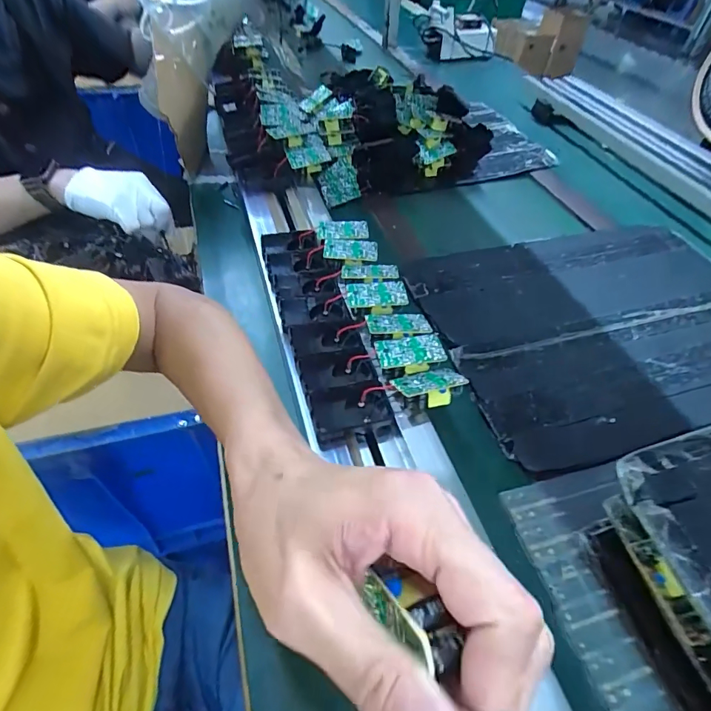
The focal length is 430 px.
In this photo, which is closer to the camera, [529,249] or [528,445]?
[528,445]

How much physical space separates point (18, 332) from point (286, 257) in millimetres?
330

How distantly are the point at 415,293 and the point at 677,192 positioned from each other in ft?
2.354

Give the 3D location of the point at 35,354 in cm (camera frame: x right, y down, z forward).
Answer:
(-19.4, -0.1, 25.9)

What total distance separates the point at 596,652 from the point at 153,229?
678 mm

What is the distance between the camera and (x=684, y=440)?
1.031 ft

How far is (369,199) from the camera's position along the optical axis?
0.750m

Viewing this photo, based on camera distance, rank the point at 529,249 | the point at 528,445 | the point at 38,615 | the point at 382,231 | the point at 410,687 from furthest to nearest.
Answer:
the point at 382,231
the point at 529,249
the point at 528,445
the point at 38,615
the point at 410,687

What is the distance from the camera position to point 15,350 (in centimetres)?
25.0

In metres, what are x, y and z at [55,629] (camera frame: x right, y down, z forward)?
(-0.230, 0.211, 0.329)

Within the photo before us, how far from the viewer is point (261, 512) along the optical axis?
0.571 ft

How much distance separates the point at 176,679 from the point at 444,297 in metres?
0.505

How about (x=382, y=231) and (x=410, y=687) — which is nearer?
(x=410, y=687)

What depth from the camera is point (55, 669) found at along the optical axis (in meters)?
0.324

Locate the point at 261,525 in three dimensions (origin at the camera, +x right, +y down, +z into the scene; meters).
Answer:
(-0.037, 0.068, 0.171)

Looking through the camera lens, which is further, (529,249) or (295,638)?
(529,249)

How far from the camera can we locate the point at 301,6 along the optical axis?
154.3 centimetres

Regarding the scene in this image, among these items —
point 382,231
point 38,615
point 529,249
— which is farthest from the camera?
point 382,231

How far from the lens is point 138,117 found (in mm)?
1112

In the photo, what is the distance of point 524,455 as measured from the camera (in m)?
0.431

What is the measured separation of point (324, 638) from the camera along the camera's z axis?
134mm

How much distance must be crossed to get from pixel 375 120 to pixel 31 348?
0.663m

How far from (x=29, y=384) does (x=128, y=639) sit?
0.859 feet
